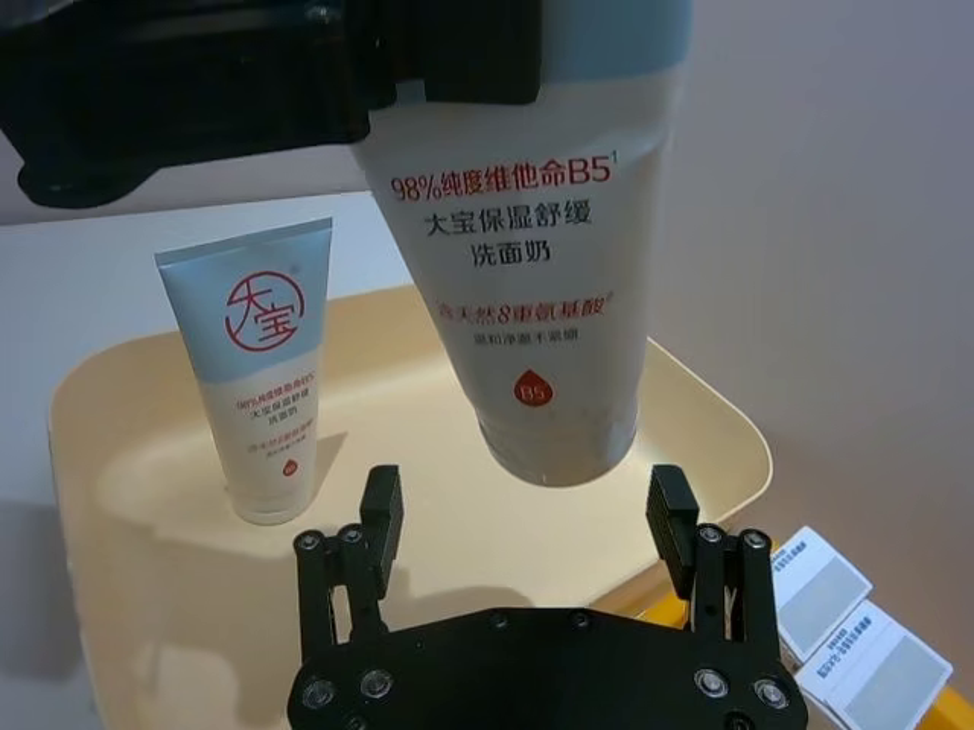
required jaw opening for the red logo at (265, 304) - 3.4 cm
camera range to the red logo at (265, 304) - 26.8 cm
